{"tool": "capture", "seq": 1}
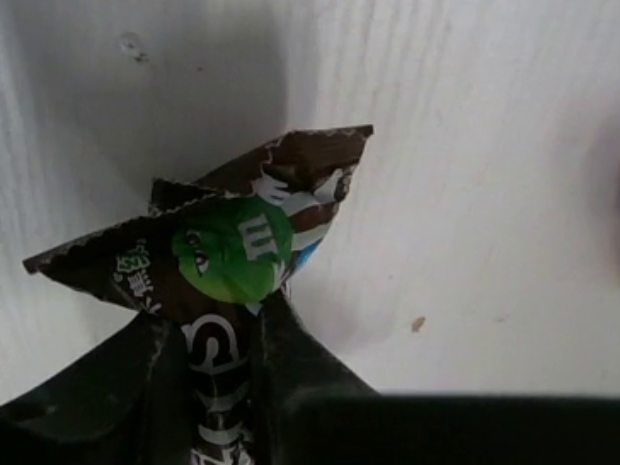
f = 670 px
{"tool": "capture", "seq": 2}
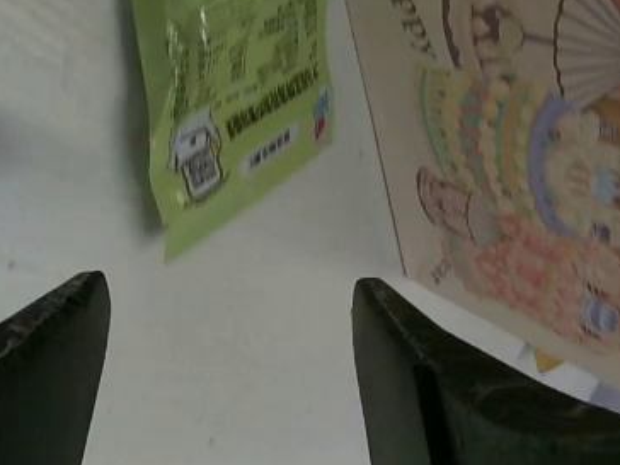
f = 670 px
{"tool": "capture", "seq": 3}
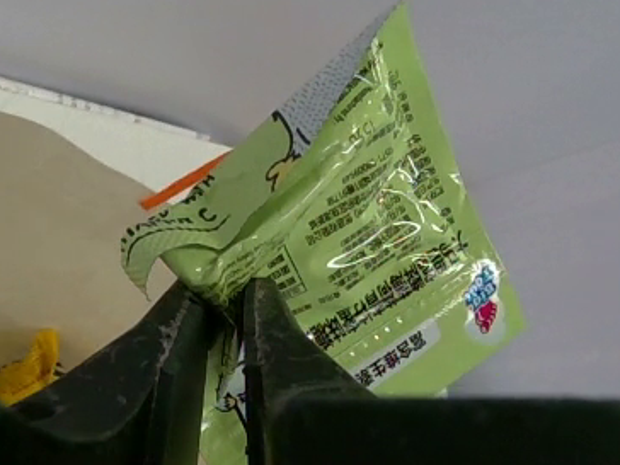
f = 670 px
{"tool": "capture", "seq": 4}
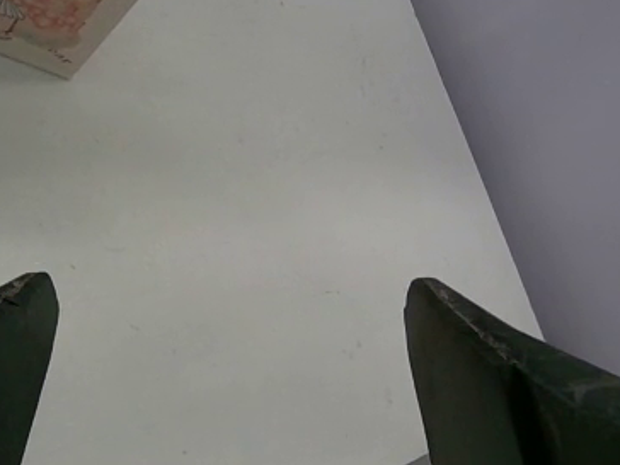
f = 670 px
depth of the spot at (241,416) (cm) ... 47.3
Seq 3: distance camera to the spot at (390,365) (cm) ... 16.2
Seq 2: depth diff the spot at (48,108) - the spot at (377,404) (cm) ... 4.9
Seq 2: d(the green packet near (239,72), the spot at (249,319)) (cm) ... 10.9
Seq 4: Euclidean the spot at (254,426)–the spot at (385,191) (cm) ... 31.1
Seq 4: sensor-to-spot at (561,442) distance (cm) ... 7.7
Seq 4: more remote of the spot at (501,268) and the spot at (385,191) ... spot at (501,268)
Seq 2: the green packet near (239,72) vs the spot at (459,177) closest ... green packet near (239,72)
